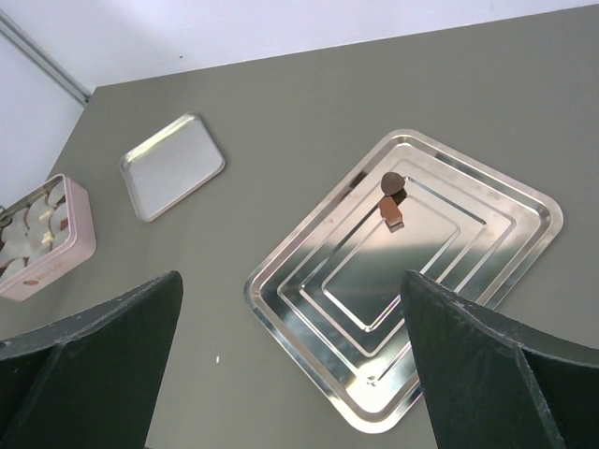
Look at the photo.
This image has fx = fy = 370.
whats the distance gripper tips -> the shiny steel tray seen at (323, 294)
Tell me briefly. Around 33.7 cm, I'd say.
